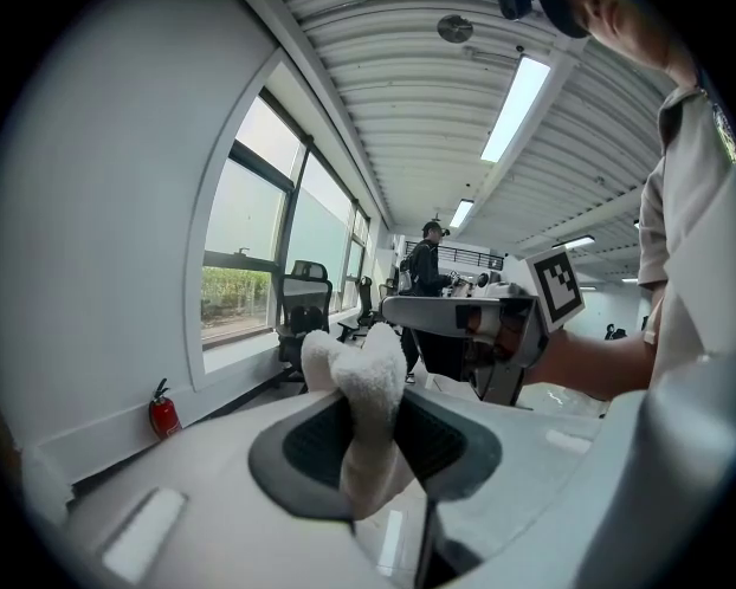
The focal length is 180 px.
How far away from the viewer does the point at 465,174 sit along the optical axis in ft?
7.429

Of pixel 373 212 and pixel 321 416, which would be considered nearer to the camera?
pixel 321 416

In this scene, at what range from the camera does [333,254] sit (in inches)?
113.08

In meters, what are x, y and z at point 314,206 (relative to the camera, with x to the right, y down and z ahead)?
(-0.697, -1.147, 2.136)

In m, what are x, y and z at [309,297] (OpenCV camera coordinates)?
(-0.534, 0.026, 1.583)

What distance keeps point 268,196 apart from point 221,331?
1245mm

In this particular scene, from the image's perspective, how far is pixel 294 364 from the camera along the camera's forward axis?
112.4 centimetres

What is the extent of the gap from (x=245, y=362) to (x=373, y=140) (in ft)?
9.541

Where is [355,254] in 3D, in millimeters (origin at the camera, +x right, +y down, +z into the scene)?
(-268, -857, 3793)

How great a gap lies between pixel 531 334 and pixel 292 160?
225.9 centimetres

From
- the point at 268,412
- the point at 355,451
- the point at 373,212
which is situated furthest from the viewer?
the point at 373,212

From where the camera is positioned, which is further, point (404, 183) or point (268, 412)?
point (404, 183)

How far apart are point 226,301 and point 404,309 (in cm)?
160.8

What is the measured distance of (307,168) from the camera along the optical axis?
1.834 m

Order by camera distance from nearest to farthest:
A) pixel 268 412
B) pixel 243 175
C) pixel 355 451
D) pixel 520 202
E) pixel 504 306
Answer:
pixel 268 412, pixel 355 451, pixel 504 306, pixel 243 175, pixel 520 202

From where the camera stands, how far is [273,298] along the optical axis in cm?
169.9

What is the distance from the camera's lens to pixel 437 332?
0.488 ft

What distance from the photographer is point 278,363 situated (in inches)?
56.61

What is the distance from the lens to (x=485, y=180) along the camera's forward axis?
219.8cm

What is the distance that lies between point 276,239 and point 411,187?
8.757 ft

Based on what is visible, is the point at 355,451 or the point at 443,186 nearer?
the point at 355,451

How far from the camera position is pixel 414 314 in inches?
6.00

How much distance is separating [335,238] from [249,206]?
66.99 inches
